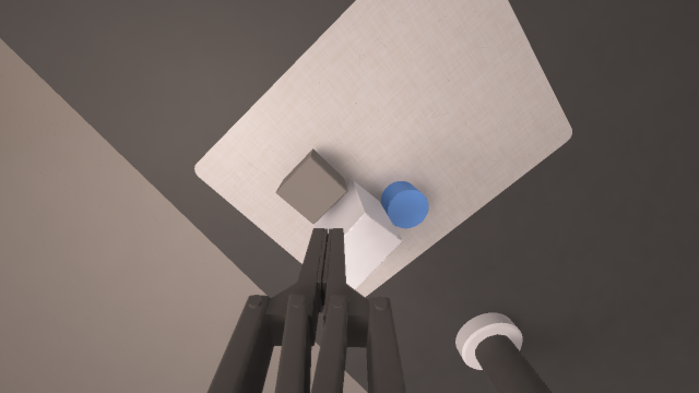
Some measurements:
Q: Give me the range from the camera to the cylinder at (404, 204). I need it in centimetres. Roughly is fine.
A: 25 centimetres
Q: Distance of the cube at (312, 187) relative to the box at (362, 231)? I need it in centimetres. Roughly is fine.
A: 6 centimetres
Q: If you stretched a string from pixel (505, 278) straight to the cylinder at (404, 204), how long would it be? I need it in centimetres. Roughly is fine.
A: 21 centimetres
